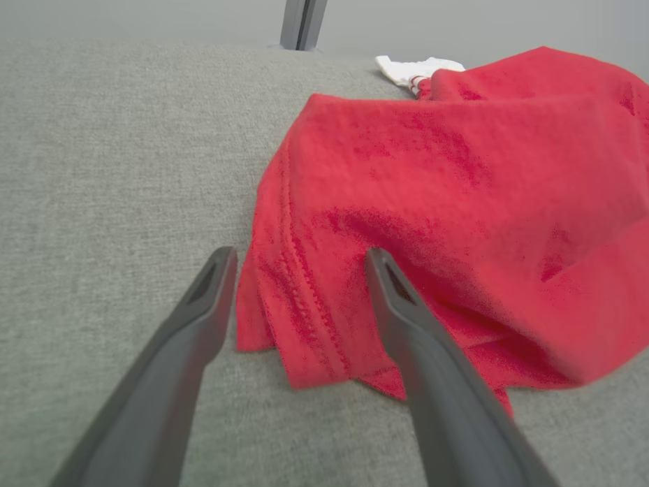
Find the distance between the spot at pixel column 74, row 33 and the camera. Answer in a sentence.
From the look of it, the spot at pixel column 74, row 33 is 447 millimeters from the camera.
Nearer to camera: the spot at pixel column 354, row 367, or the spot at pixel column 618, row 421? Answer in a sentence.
In this photo, of the spot at pixel column 354, row 367 and the spot at pixel column 618, row 421, the one closer to the camera is the spot at pixel column 354, row 367.
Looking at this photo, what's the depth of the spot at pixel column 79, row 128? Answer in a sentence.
From the viewpoint of this photo, the spot at pixel column 79, row 128 is 159 millimeters away.
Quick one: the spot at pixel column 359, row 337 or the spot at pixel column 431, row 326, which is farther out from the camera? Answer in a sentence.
As for the spot at pixel column 431, row 326 and the spot at pixel column 359, row 337, the farther away is the spot at pixel column 359, row 337.
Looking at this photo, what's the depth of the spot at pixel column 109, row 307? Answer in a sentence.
The distance from the camera to the spot at pixel column 109, row 307 comes out to 112 millimeters.
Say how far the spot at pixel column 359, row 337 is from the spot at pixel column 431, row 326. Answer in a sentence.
Measured point to point, the spot at pixel column 359, row 337 and the spot at pixel column 431, row 326 are 38 millimeters apart.
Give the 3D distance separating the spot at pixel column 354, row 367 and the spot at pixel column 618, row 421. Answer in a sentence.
The segment joining the spot at pixel column 354, row 367 and the spot at pixel column 618, row 421 has a length of 121 millimeters.
